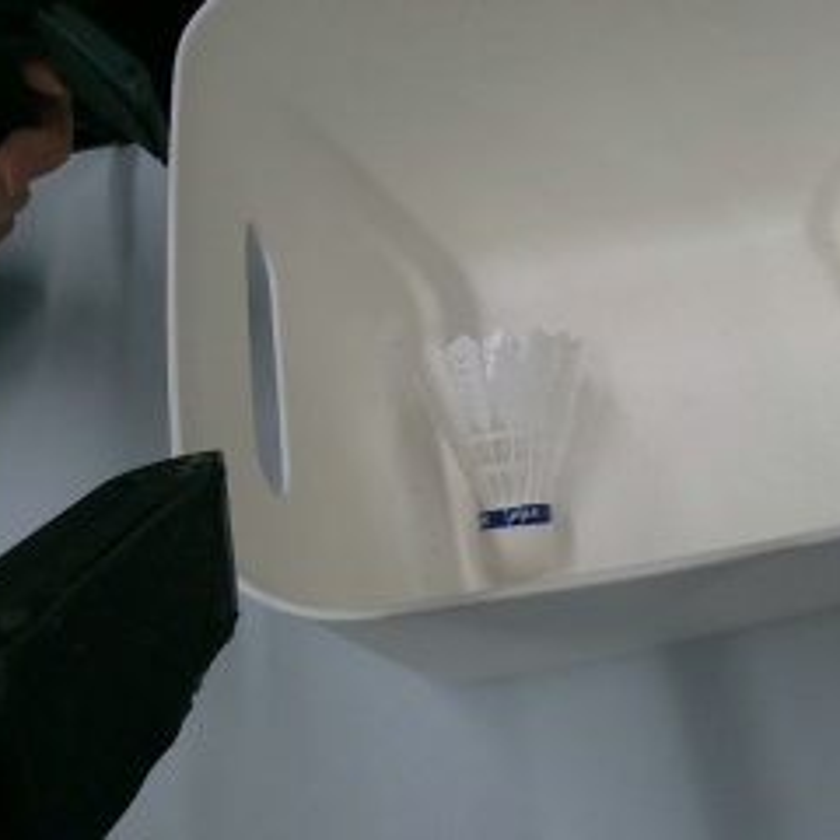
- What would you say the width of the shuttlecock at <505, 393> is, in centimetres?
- 4.2cm
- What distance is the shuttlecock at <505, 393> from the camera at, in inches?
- 10.2in
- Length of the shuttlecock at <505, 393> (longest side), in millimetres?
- 73mm
